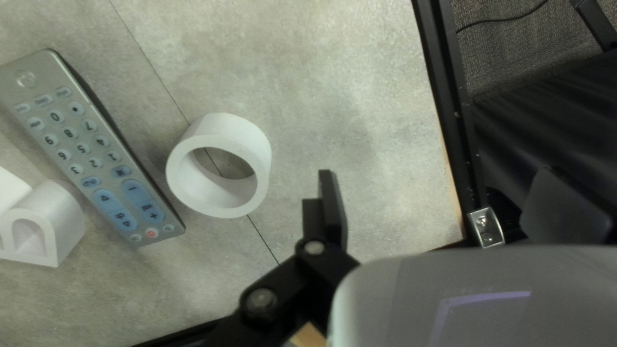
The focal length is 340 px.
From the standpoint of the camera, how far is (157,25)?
0.214m

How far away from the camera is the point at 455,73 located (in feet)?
0.773

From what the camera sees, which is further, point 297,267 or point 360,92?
point 360,92

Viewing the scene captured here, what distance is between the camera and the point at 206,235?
299 mm

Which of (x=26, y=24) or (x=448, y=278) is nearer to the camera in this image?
(x=448, y=278)

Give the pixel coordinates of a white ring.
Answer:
(257,151)

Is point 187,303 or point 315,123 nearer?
point 315,123

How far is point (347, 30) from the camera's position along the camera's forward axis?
0.219 metres

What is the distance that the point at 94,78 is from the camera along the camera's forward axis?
229mm

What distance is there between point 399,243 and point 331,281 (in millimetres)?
227

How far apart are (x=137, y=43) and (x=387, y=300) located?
22.1 centimetres

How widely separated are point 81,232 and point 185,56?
0.173m

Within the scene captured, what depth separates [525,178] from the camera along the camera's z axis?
75.5 centimetres

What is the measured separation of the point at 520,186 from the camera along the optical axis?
754 mm

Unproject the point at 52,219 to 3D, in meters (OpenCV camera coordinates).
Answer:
(-0.177, 0.028, 0.243)

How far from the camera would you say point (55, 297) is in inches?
13.01

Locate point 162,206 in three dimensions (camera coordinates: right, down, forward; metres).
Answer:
(-0.107, 0.020, 0.258)

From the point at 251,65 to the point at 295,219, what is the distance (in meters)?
0.129
